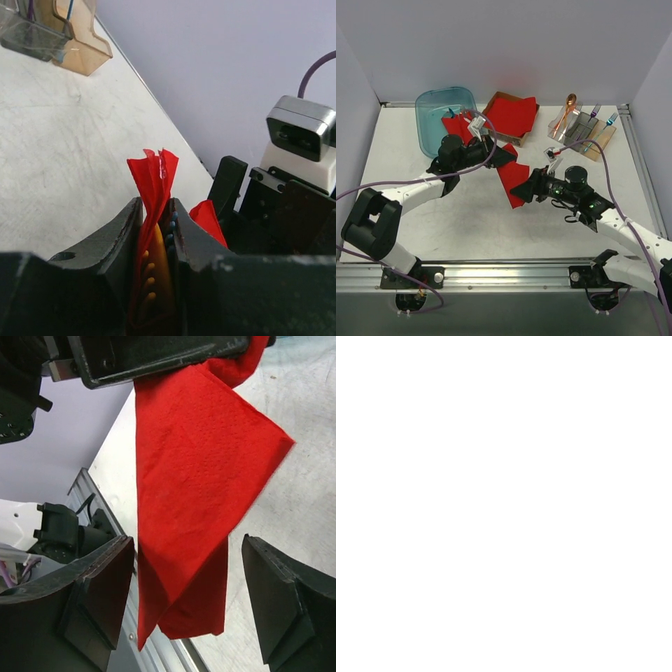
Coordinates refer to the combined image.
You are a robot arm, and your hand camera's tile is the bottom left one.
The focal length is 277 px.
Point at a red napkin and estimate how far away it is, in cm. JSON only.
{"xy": [197, 476], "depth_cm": 11.0}
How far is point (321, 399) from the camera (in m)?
0.321
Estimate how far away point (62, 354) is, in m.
0.139
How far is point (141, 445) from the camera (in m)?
0.135
